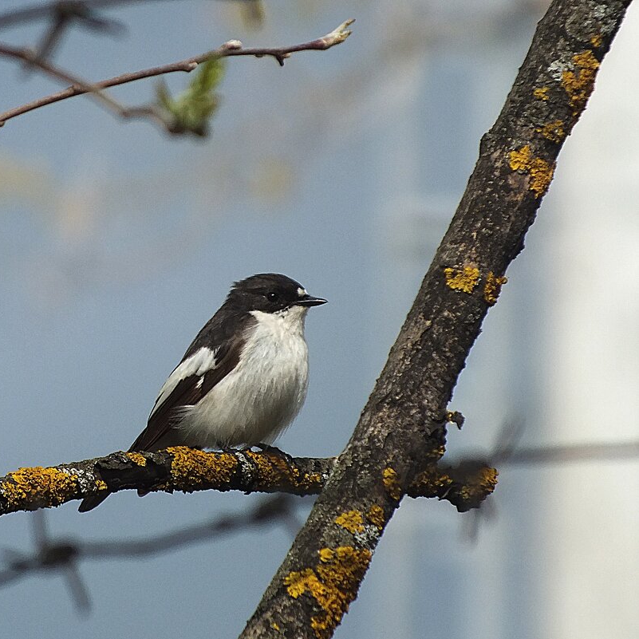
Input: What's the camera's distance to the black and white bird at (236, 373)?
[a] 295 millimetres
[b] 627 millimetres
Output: b
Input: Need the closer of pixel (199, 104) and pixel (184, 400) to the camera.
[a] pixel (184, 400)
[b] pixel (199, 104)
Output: b
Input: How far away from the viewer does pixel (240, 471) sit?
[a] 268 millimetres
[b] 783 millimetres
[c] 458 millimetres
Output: c
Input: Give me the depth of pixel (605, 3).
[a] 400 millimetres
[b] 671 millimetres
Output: a
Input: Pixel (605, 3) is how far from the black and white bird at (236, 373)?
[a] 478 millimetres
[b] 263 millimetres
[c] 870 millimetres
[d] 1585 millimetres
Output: b
